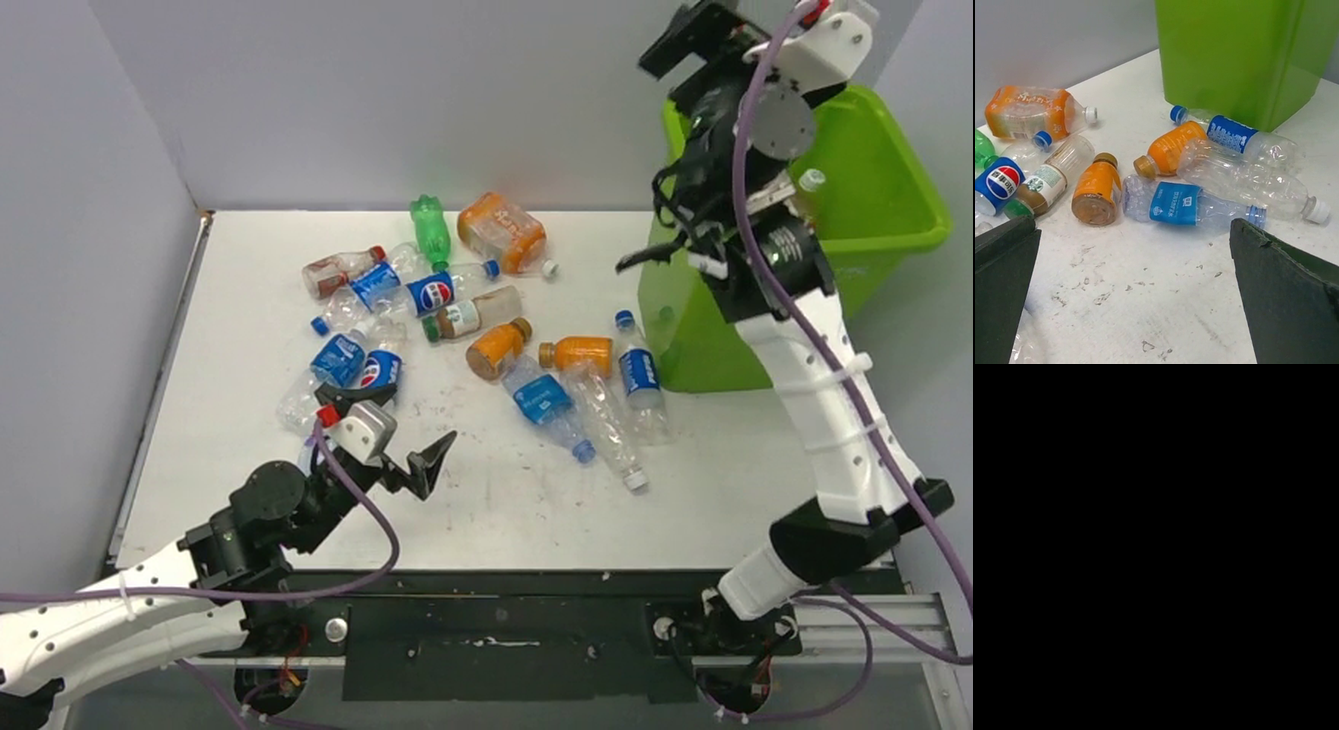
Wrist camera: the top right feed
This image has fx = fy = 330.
Seen from the wrist camera, the blue label at 1173,205 is offset from the fingertips by 4.4 centimeters to the right.
The remaining forward travel before the fingers are even with the blue label at 1173,205 is 18.1 centimeters.
